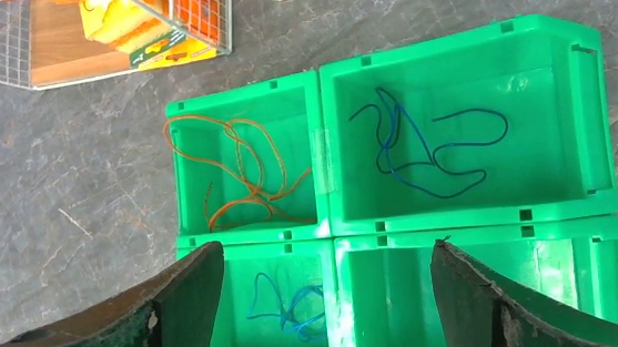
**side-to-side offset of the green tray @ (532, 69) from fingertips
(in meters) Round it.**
right by 0.15

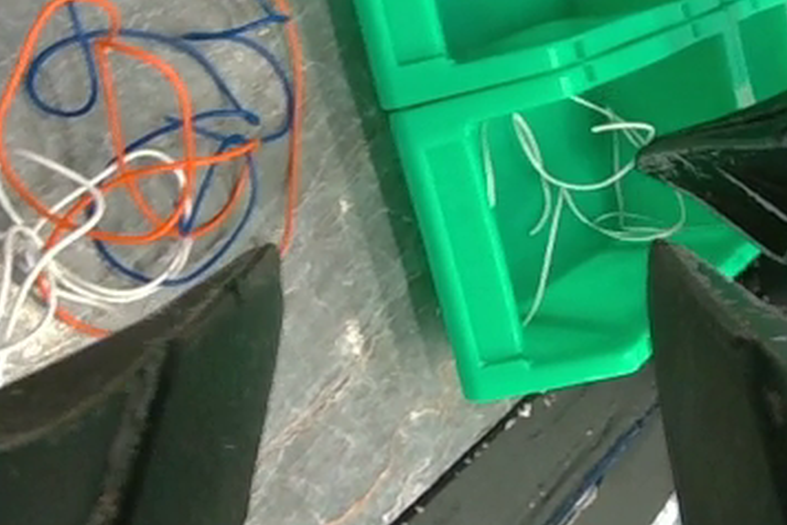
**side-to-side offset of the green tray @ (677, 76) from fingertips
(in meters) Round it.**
right by 0.10

